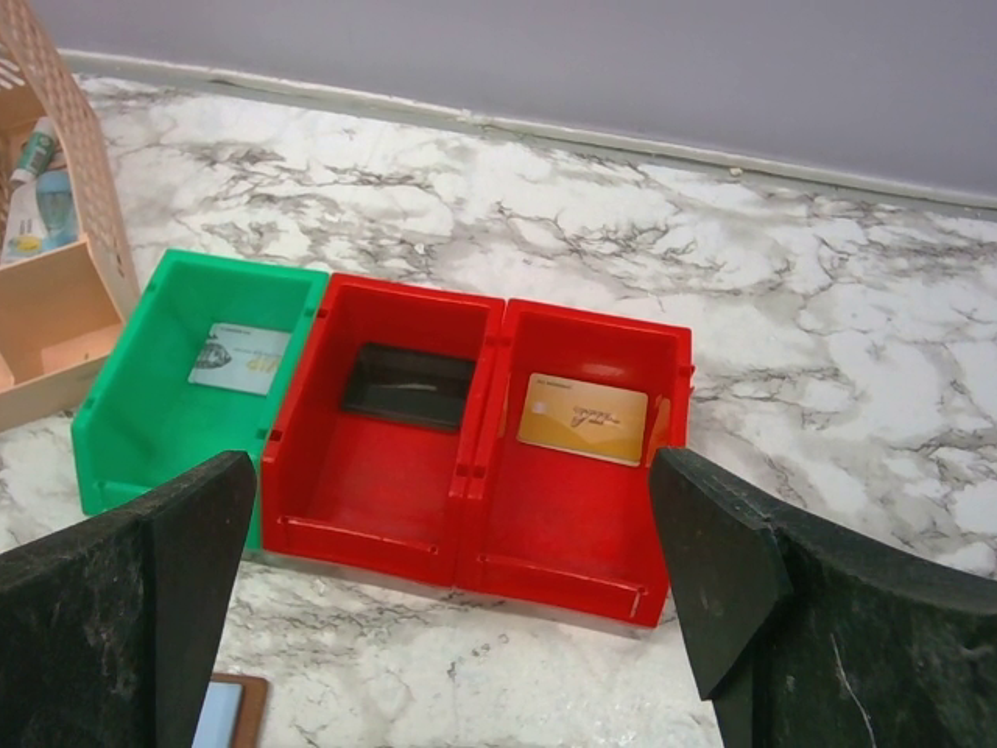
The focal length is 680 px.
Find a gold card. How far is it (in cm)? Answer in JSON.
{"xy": [586, 419], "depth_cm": 47.8}
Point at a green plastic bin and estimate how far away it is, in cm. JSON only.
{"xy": [159, 421], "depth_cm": 47.2}
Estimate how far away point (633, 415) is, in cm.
47.9
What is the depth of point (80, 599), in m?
0.083
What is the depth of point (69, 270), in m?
0.474
